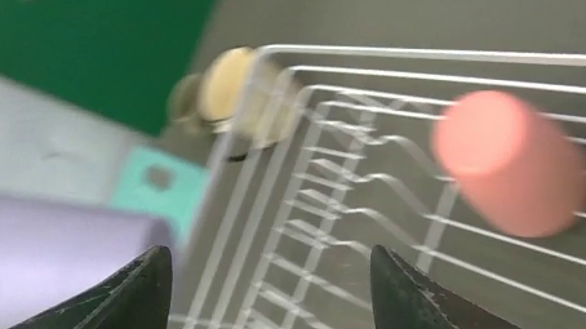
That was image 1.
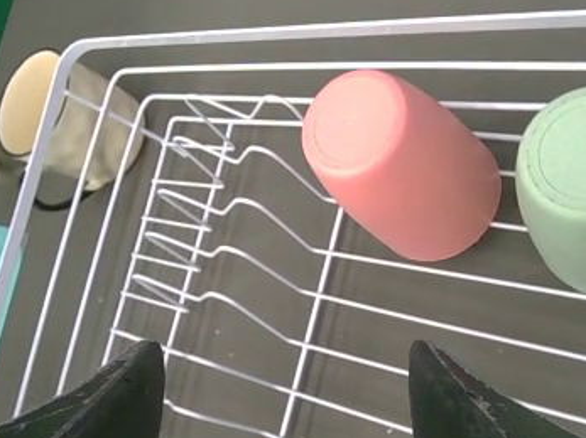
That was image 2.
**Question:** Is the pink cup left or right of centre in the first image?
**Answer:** right

